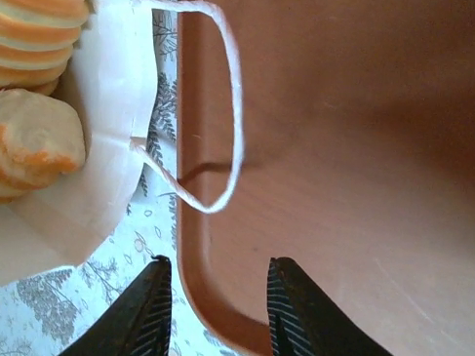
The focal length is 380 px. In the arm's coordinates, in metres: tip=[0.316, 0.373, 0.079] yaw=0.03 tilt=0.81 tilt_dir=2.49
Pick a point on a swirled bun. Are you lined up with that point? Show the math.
Swirled bun: pixel (0, 147)
Where the gripper would land, going straight down: (325, 233)
Error right in the picture ~ -0.149 m
Error up in the picture ~ 0.036 m
Picture right, in the arm's axes = (cos(yaw), sin(yaw)) = (cos(0.03), sin(0.03)) = (1.000, 0.030)
Picture up, in the arm's axes = (-sin(yaw), cos(yaw)) = (-0.030, 1.000)
Move = error right * picture right + error up * picture up = -0.149 * (1.000, 0.030) + 0.036 * (-0.030, 1.000) = (-0.150, 0.032) m
Target = tip + move = (0.316, 0.373) + (-0.150, 0.032) = (0.166, 0.405) m
Distance to move = sqrt((-0.150)**2 + 0.032**2) = 0.153 m
Lined up (within 0.02 m)? 0.153 >= 0.02, so no
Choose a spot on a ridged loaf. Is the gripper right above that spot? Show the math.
Ridged loaf: pixel (21, 11)
Where the gripper would land, going straight down: (325, 233)
Error right in the picture ~ -0.125 m
Error up in the picture ~ 0.101 m
Picture right, in the arm's axes = (cos(yaw), sin(yaw)) = (cos(0.03), sin(0.03)) = (1.000, 0.030)
Picture up, in the arm's axes = (-sin(yaw), cos(yaw)) = (-0.030, 1.000)
Move = error right * picture right + error up * picture up = -0.125 * (1.000, 0.030) + 0.101 * (-0.030, 1.000) = (-0.128, 0.097) m
Target = tip + move = (0.316, 0.373) + (-0.128, 0.097) = (0.188, 0.470) m
Distance to move = sqrt((-0.128)**2 + 0.097**2) = 0.161 m
Lined up (within 0.02 m)? 0.161 >= 0.02, so no
